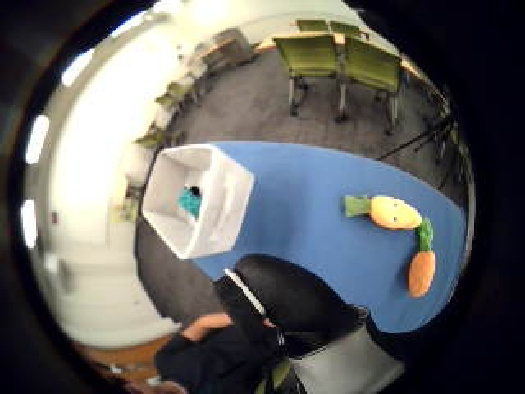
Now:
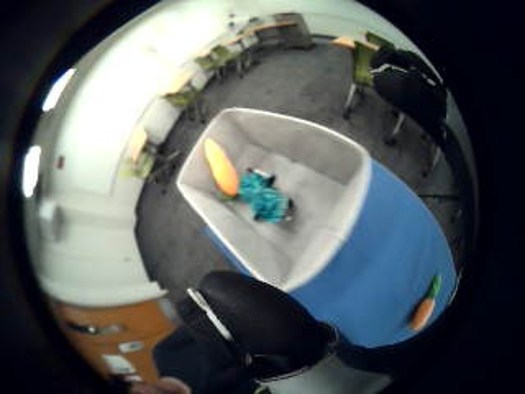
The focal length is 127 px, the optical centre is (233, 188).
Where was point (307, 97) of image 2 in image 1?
[257, 108]
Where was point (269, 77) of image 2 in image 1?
[222, 101]
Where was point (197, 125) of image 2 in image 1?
hidden
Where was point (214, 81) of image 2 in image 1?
[177, 116]
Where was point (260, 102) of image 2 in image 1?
[218, 126]
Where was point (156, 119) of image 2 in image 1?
[133, 163]
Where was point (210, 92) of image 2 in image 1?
[175, 128]
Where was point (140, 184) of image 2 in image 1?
[132, 228]
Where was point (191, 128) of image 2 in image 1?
hidden
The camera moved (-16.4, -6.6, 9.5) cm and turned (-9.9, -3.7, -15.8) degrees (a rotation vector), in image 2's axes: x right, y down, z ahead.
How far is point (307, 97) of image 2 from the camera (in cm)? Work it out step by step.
Match in image 1: (257, 108)
Lens distortion: too large to triangulate
Estimated depth ≈ 109.1 cm
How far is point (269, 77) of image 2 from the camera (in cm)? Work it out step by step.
Match in image 1: (222, 101)
Lens distortion: too large to triangulate
Estimated depth ≈ 144.9 cm
